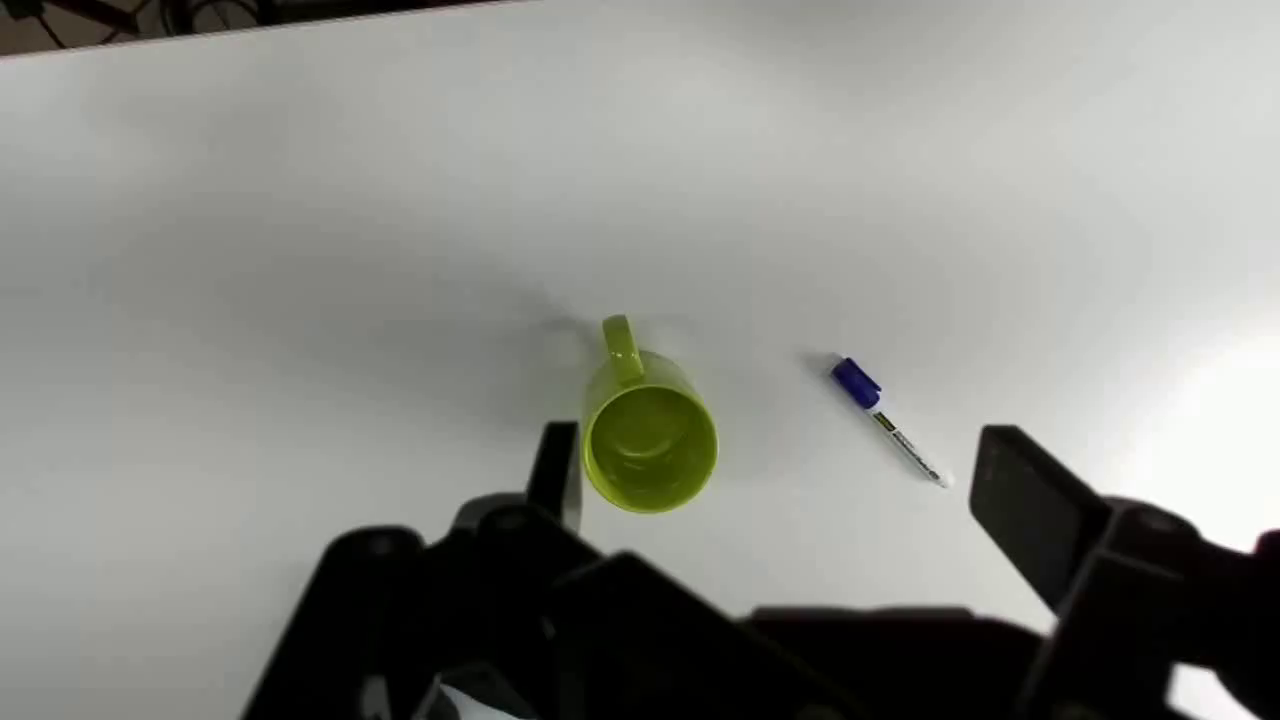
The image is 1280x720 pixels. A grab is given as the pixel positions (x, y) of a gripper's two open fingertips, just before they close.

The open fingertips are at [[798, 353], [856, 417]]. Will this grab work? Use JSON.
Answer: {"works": false, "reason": "slips"}

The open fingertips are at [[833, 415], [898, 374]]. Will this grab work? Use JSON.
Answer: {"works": true}

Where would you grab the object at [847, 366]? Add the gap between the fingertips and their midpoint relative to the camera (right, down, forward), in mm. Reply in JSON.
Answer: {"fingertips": [[834, 402], [872, 359]], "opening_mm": 43, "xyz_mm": [157, 13, 550]}

